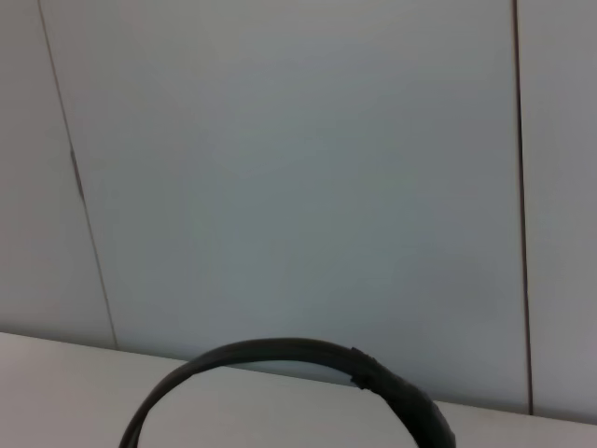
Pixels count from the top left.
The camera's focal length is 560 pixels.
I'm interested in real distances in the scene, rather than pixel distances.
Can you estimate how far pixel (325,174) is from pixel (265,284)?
The distance separating pixel (265,284) and pixel (325,174) is roughly 11.7 cm.
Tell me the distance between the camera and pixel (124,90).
Pixel (124,90) is at a depth of 49.2 cm.
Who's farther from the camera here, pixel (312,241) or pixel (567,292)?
For pixel (312,241) versus pixel (567,292), the deeper object is pixel (312,241).
